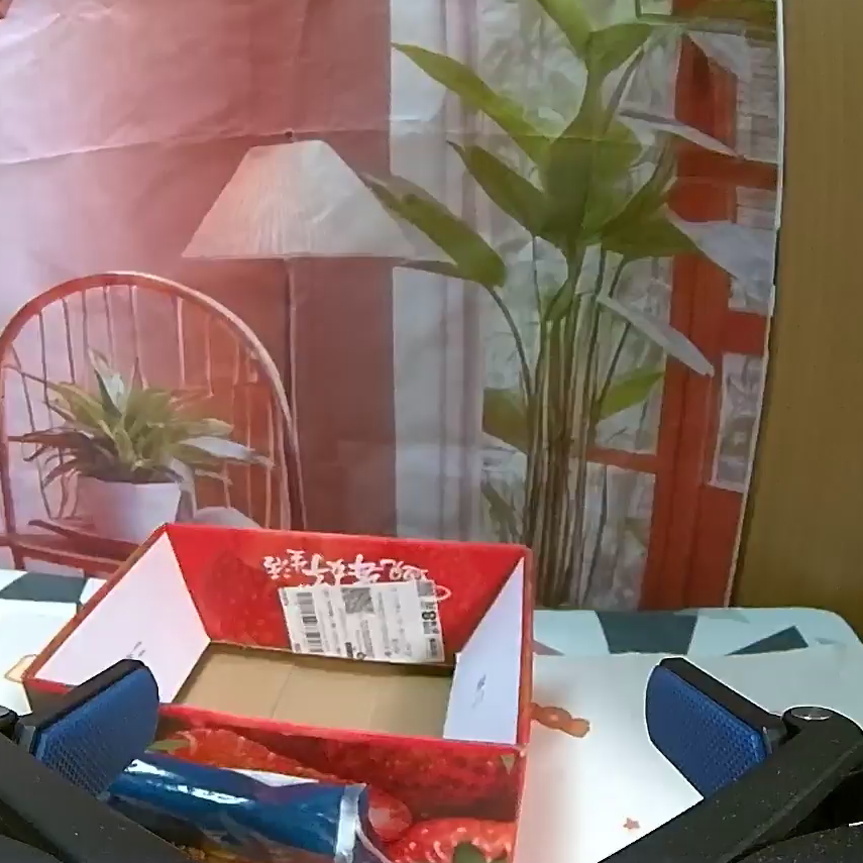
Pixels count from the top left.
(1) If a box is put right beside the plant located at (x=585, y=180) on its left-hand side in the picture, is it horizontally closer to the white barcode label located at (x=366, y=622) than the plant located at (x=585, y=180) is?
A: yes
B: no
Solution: A
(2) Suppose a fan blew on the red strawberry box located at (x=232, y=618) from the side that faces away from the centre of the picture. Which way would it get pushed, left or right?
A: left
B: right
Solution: B
